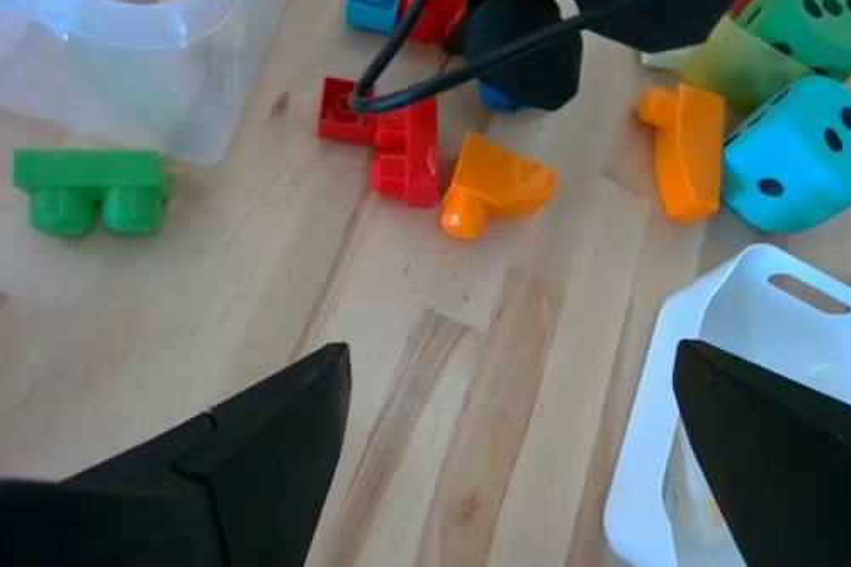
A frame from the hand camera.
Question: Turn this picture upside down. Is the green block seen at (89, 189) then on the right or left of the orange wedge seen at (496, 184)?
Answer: right

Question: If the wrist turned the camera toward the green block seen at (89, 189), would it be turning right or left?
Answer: left

